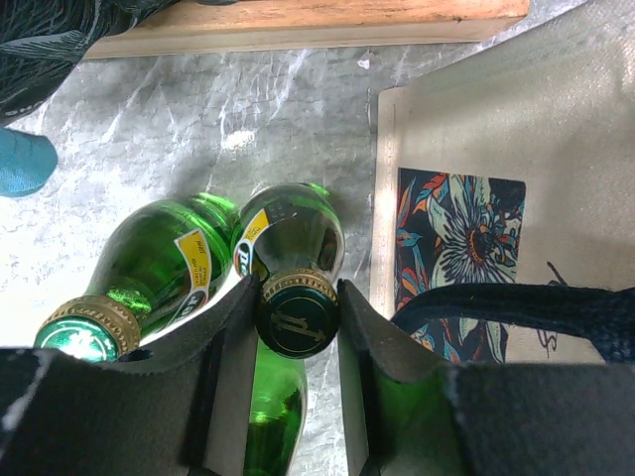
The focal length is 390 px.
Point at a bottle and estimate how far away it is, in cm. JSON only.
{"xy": [288, 240], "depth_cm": 17.9}
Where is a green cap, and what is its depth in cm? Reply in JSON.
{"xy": [91, 327], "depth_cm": 11.8}
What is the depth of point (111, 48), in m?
0.25
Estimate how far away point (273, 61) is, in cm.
27.9
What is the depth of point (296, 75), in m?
0.28
